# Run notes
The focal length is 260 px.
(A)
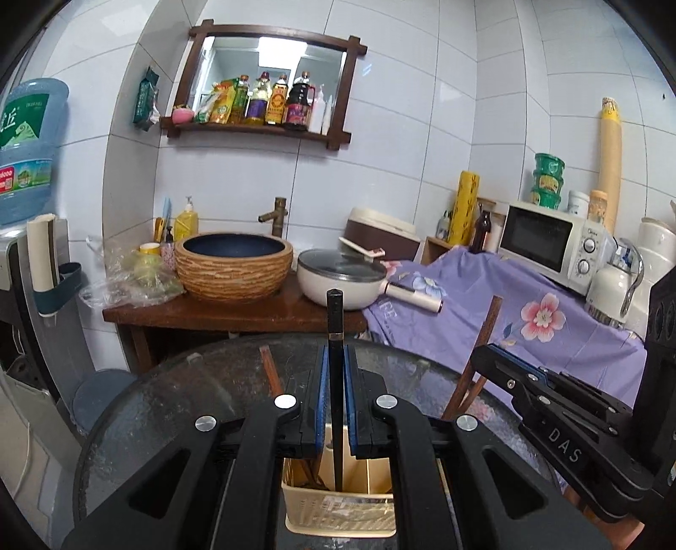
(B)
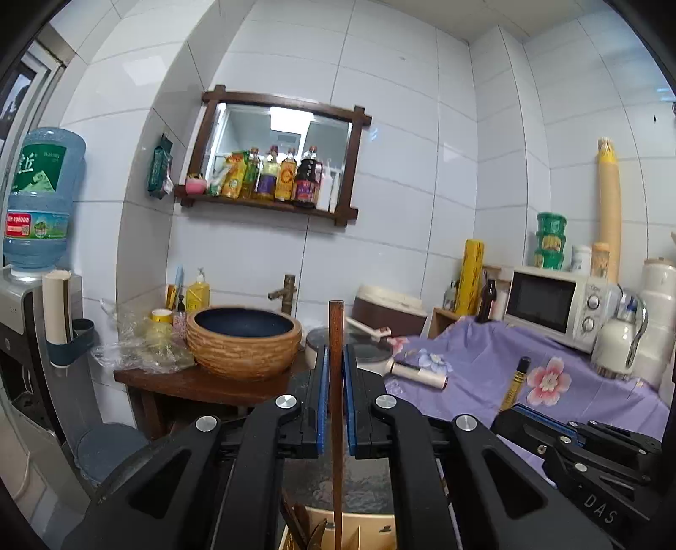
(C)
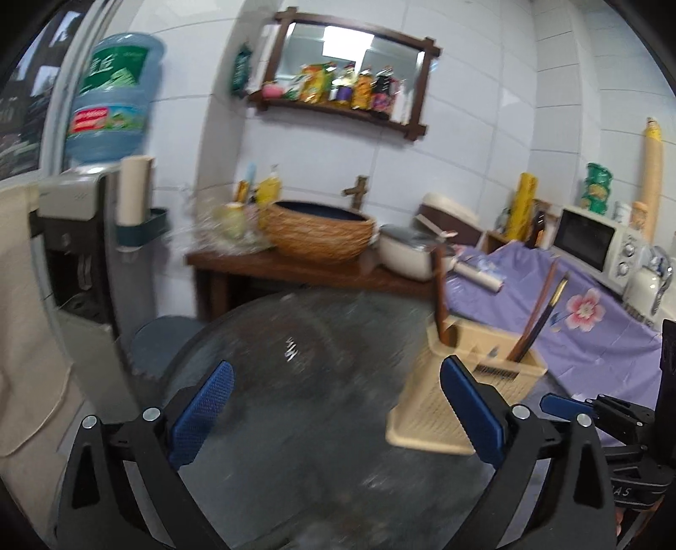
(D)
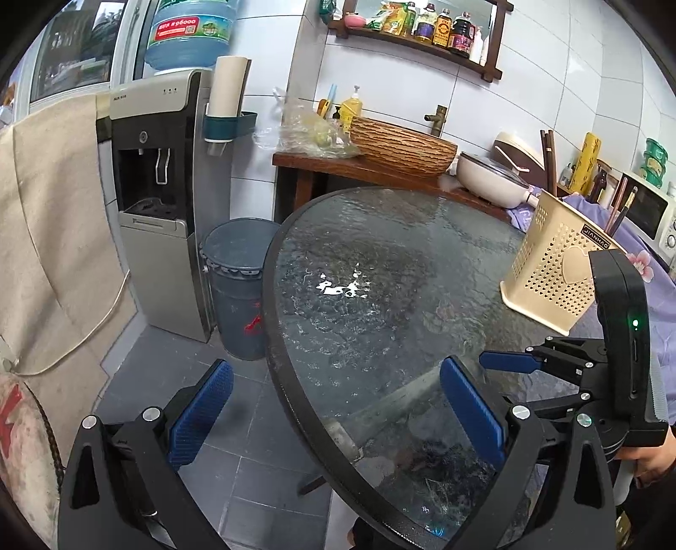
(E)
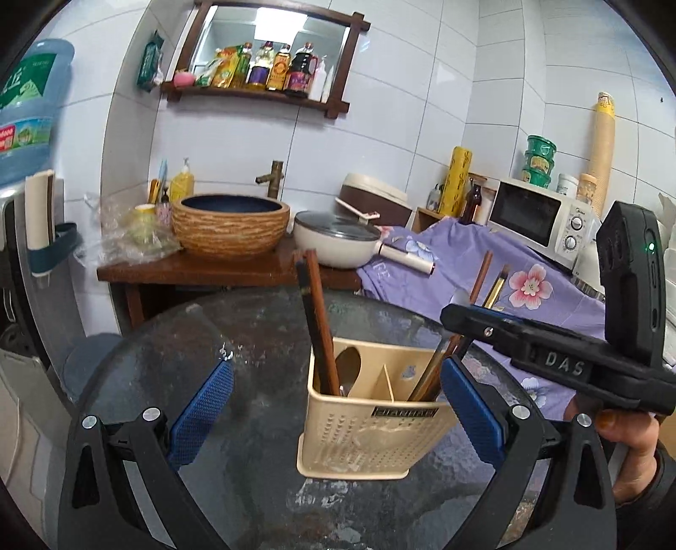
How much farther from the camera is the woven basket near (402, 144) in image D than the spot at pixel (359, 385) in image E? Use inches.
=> 16.8 inches
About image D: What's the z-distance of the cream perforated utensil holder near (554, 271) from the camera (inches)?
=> 9.3 inches
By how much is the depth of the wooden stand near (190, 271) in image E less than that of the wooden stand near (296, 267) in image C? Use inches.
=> 6.1 inches
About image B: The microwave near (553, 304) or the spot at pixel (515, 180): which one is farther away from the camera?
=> the spot at pixel (515, 180)
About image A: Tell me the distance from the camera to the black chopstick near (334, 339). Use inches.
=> 4.8 inches
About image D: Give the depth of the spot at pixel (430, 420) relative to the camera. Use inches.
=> 6.4 inches
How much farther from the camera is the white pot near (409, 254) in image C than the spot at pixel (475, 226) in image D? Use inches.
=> 9.9 inches
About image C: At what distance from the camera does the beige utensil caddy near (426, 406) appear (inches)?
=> 9.8 inches
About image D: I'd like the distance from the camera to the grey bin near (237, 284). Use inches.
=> 27.1 inches
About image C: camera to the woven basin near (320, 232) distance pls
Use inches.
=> 28.6 inches
